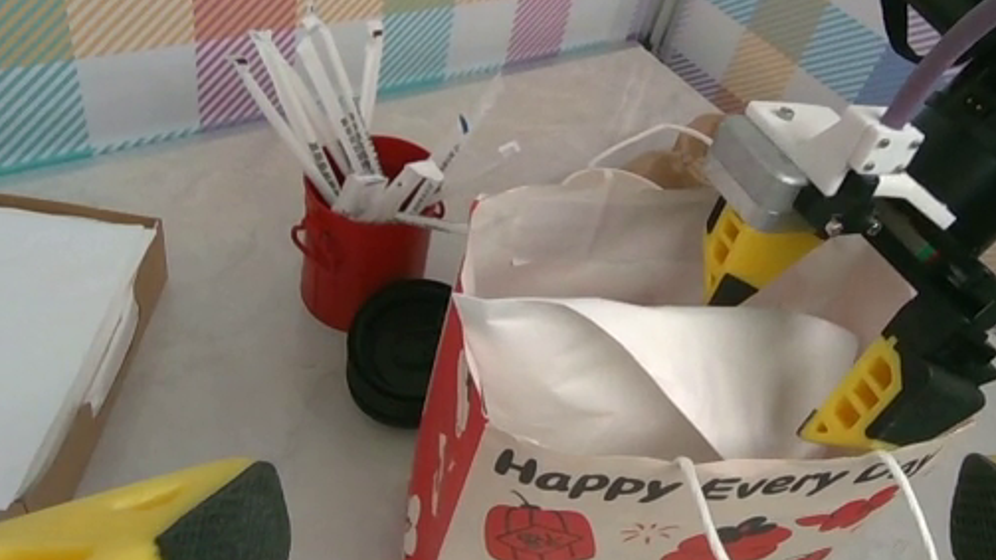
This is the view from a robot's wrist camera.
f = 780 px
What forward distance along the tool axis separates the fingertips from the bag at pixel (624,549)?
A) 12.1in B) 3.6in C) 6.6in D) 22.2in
C) 6.6in
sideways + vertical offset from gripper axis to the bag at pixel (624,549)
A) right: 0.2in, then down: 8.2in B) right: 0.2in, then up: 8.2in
A) right: 0.2in, then down: 8.2in
